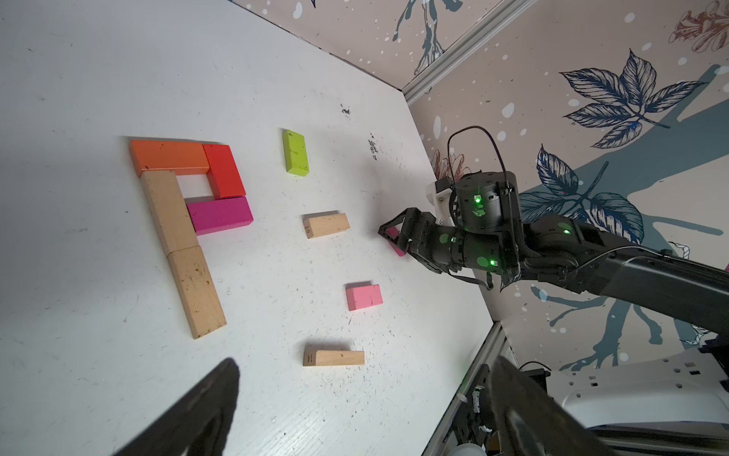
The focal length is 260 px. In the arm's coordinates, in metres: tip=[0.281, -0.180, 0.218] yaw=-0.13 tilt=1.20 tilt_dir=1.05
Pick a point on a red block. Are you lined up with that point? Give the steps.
Red block: at (224, 178)
Spot straight below the gripper: (194, 386)
Error right in the image ≈ -0.035 m (measured parallel to the ground, though from here the point appears right of the landing spot)
Error up in the image ≈ 0.184 m
Image right, in the arm's axes = (cos(yaw), sin(yaw)) = (cos(-0.13), sin(-0.13)) = (0.992, -0.130)
Image up, in the arm's axes = (-sin(yaw), cos(yaw)) = (0.130, 0.992)
Move = error right * image right + error up * image up = -0.035 * (0.992, -0.130) + 0.184 * (0.130, 0.992) = (-0.011, 0.187) m
Target = tip + move = (0.281, -0.180) + (-0.011, 0.187) = (0.270, 0.007) m
Distance to move = sqrt((-0.011)^2 + 0.187^2) = 0.187 m
Lined up (within 0.02 m)? 0.187 >= 0.02, so no
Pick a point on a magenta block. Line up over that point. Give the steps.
Magenta block: at (221, 214)
Spot straight below the gripper: (194, 386)
Error right in the image ≈ -0.026 m (measured parallel to the ground, though from here the point appears right of the landing spot)
Error up in the image ≈ 0.144 m
Image right, in the arm's axes = (cos(yaw), sin(yaw)) = (cos(-0.13), sin(-0.13)) = (0.992, -0.130)
Image up, in the arm's axes = (-sin(yaw), cos(yaw)) = (0.130, 0.992)
Move = error right * image right + error up * image up = -0.026 * (0.992, -0.130) + 0.144 * (0.130, 0.992) = (-0.007, 0.146) m
Target = tip + move = (0.281, -0.180) + (-0.007, 0.146) = (0.274, -0.034) m
Distance to move = sqrt((-0.007)^2 + 0.146^2) = 0.146 m
Already lined up (within 0.02 m)? 0.146 >= 0.02, so no
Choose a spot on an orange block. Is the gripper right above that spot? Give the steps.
Orange block: at (180, 157)
Spot straight below the gripper: (194, 386)
Error right in the image ≈ -0.078 m
Error up in the image ≈ 0.185 m
Image right, in the arm's axes = (cos(yaw), sin(yaw)) = (cos(-0.13), sin(-0.13)) = (0.992, -0.130)
Image up, in the arm's axes = (-sin(yaw), cos(yaw)) = (0.130, 0.992)
Move = error right * image right + error up * image up = -0.078 * (0.992, -0.130) + 0.185 * (0.130, 0.992) = (-0.053, 0.194) m
Target = tip + move = (0.281, -0.180) + (-0.053, 0.194) = (0.228, 0.014) m
Distance to move = sqrt((-0.053)^2 + 0.194^2) = 0.201 m
Lined up (within 0.02 m)? 0.201 >= 0.02, so no
